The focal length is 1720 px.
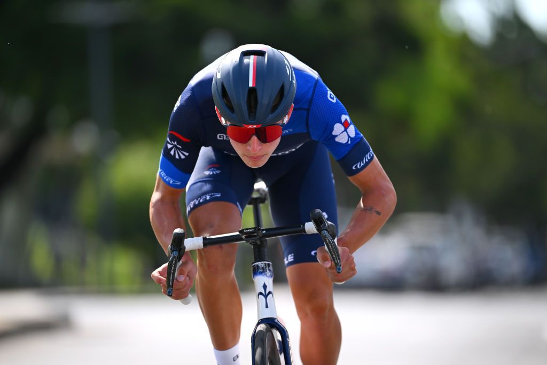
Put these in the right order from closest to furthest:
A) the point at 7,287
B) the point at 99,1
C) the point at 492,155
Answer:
the point at 7,287 < the point at 99,1 < the point at 492,155

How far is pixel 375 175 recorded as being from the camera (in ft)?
29.8

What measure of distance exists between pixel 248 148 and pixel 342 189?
65.8 meters

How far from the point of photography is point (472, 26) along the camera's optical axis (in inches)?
2120

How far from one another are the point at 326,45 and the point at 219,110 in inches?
1346

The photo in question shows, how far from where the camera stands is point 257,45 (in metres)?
8.71

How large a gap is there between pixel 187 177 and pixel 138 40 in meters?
34.9

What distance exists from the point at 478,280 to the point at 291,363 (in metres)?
50.1

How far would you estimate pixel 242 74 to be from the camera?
8.26 metres

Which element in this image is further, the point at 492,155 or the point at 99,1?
the point at 492,155

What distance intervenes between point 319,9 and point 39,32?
7.64 metres

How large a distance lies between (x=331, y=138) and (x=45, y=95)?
32726mm

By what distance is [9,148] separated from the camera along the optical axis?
4416 cm

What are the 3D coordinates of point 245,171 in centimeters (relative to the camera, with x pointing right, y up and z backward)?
(-16, 7, -999)

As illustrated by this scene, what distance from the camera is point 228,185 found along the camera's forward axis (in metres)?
9.71

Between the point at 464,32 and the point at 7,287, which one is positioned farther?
the point at 464,32

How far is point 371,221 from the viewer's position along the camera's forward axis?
892cm

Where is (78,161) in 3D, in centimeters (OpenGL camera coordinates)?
(-759, 81, -6706)

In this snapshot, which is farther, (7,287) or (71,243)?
(71,243)

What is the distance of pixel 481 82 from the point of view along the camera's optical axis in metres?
54.1

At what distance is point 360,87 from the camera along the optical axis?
142 feet

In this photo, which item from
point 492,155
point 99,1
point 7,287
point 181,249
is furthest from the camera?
point 492,155

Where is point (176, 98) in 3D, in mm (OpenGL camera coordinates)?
(-2337, 2034, -41562)
